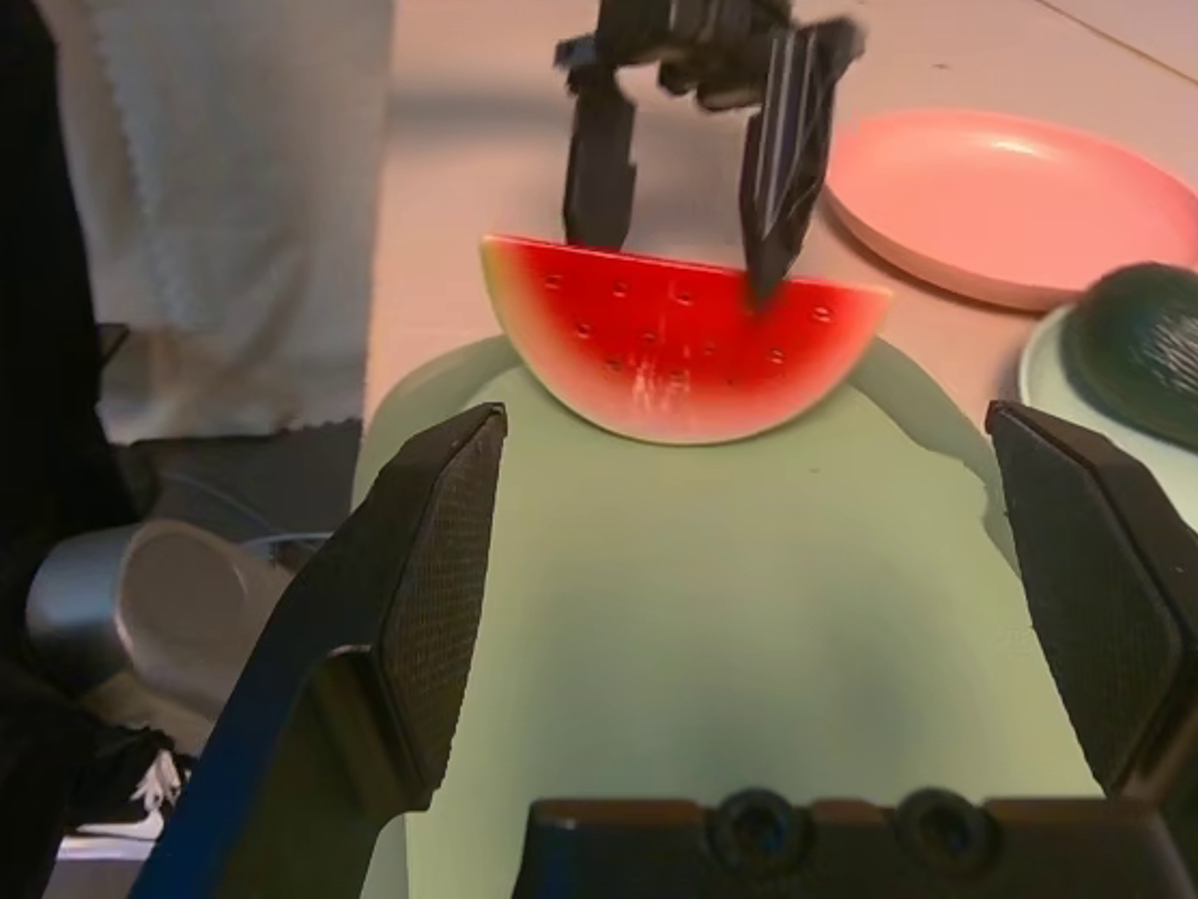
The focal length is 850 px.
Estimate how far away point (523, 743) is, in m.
0.20
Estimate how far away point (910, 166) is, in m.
0.45
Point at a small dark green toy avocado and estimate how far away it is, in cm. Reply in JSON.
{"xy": [1168, 351], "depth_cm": 27.5}
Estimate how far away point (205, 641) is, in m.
0.45
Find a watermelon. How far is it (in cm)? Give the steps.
Location: (652, 349)
Edges: (503, 328), (844, 376)
Size in the image = sqrt((844 - 503)^2 + (376 - 328)^2) = 344 px
True size: about 11.1 cm
Depth = focal length * true size / size in the image = 850 * 11.1 / 344 = 27.4 cm
